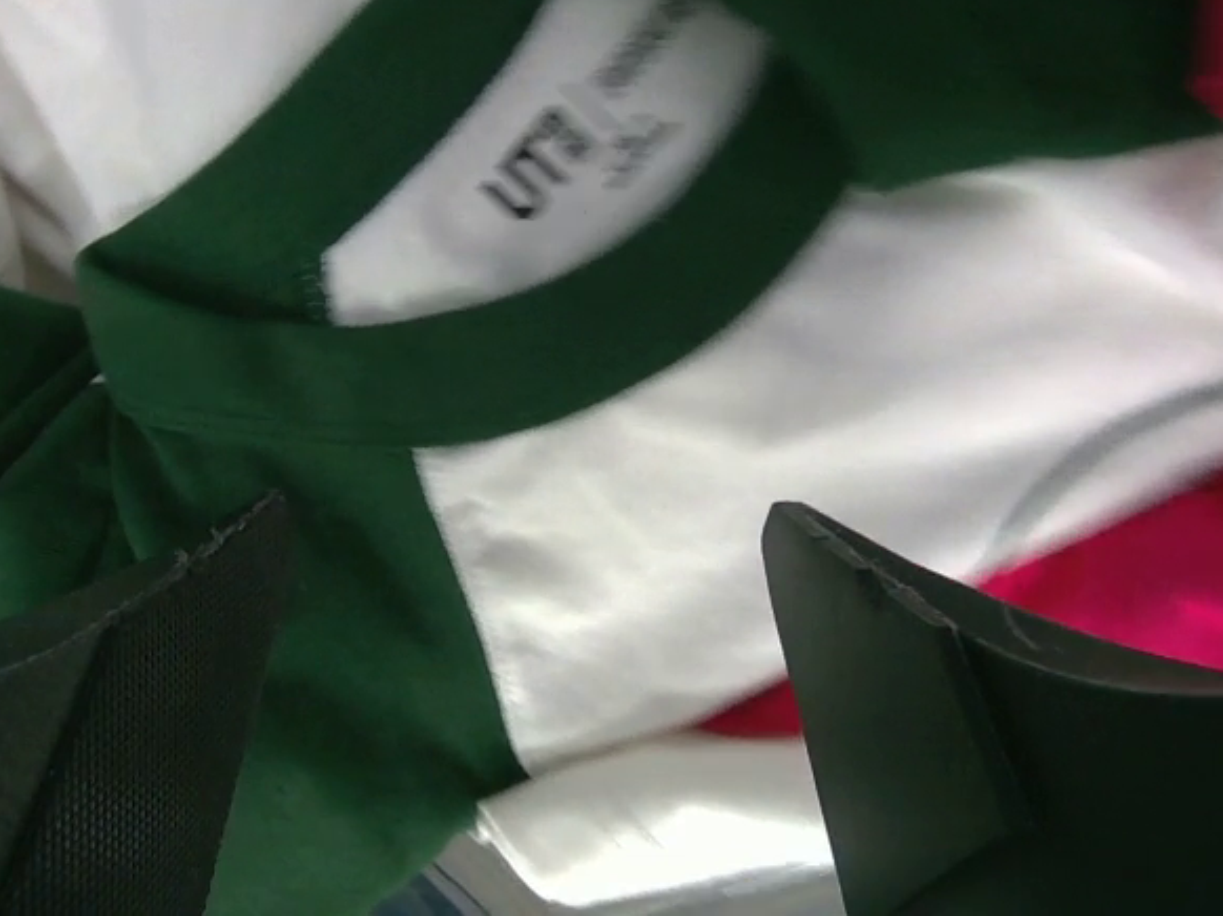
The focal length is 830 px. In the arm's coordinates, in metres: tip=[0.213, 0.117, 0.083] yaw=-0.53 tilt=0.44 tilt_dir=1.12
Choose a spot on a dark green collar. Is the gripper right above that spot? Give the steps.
Dark green collar: pixel (509, 360)
Spot straight below the gripper: (538, 467)
Gap right in the picture ~ -0.005 m
Gap up in the picture ~ 0.023 m
Picture right, in the arm's axes = (cos(yaw), sin(yaw)) = (cos(-0.53), sin(-0.53)) = (0.863, -0.506)
Picture up, in the arm's axes = (-sin(yaw), cos(yaw)) = (0.506, 0.863)
Move = gap right * picture right + gap up * picture up = -0.005 * (0.863, -0.506) + 0.023 * (0.506, 0.863) = (0.007, 0.022) m
Target = tip + move = (0.213, 0.117) + (0.007, 0.022) = (0.220, 0.139) m
Distance to move = sqrt(0.007**2 + 0.022**2) = 0.023 m
Lined up (within 0.02 m)? 0.023 >= 0.02, so no
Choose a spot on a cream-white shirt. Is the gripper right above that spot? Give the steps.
Cream-white shirt: pixel (761, 433)
Spot straight below the gripper: (538, 467)
Gap right in the picture ~ 0.044 m
Gap up in the picture ~ 0.007 m
Picture right, in the arm's axes = (cos(yaw), sin(yaw)) = (cos(-0.53), sin(-0.53)) = (0.863, -0.506)
Picture up, in the arm's axes = (-sin(yaw), cos(yaw)) = (0.506, 0.863)
Move = gap right * picture right + gap up * picture up = 0.044 * (0.863, -0.506) + 0.007 * (0.506, 0.863) = (0.042, -0.016) m
Target = tip + move = (0.213, 0.117) + (0.042, -0.016) = (0.255, 0.101) m
Distance to move = sqrt(0.042**2 + (-0.016)**2) = 0.045 m
Lined up (within 0.02 m)? 0.045 >= 0.02, so no
